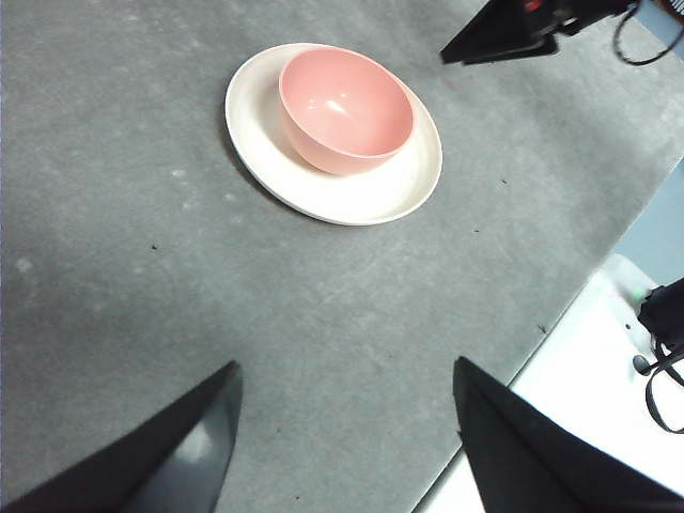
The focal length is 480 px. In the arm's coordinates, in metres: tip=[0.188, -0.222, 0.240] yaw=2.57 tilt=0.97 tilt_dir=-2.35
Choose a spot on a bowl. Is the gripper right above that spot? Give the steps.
Bowl: pixel (347, 112)
Spot straight below the gripper: (251, 494)
Error right in the image ≈ 0.055 m
Error up in the image ≈ 0.330 m
Image right, in the arm's axes = (cos(yaw), sin(yaw)) = (cos(2.57), sin(2.57)) = (-0.841, 0.541)
Image up, in the arm's axes = (-sin(yaw), cos(yaw)) = (-0.541, -0.841)
Move = error right × image right + error up × image up = 0.055 × (-0.841, 0.541) + 0.330 × (-0.541, -0.841) = (-0.225, -0.248) m
Target = tip + move = (0.188, -0.222) + (-0.225, -0.248) = (-0.037, -0.470) m
Length of the move = √((-0.225)² + (-0.248)²) = 0.335 m
Lined up (within 0.02 m)? 0.335 ≥ 0.02, so no
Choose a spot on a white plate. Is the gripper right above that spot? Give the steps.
White plate: pixel (376, 197)
Spot straight below the gripper: (251, 494)
Error right in the image ≈ 0.085 m
Error up in the image ≈ 0.243 m
Image right, in the arm's axes = (cos(yaw), sin(yaw)) = (cos(2.57), sin(2.57)) = (-0.841, 0.541)
Image up, in the arm's axes = (-sin(yaw), cos(yaw)) = (-0.541, -0.841)
Move = error right × image right + error up × image up = 0.085 × (-0.841, 0.541) + 0.243 × (-0.541, -0.841) = (-0.203, -0.158) m
Target = tip + move = (0.188, -0.222) + (-0.203, -0.158) = (-0.015, -0.380) m
Length of the move = √((-0.203)² + (-0.158)²) = 0.257 m
Lined up (within 0.02 m)? 0.257 ≥ 0.02, so no
